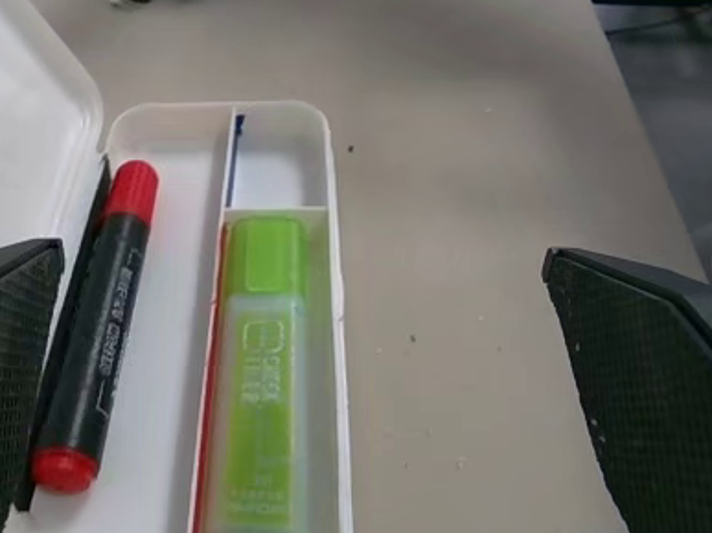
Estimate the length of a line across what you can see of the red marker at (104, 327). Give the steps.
Real span: about 1.5 cm
Edge pixels: (72, 320), (126, 333)
Span in pixels = sqrt((126 - 72)^2 + (333 - 320)^2) = 56 px
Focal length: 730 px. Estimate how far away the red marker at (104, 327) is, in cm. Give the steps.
Distance from the camera = focal length * real span / span in pixels = 730 * 1.5 / 56 = 19.6 cm
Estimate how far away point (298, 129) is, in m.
0.275
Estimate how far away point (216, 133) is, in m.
0.275
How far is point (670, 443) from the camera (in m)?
0.074
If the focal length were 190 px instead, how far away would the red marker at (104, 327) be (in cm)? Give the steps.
Distance from the camera = focal length * real span / span in pixels = 190 * 1.5 / 56 = 5.1 cm
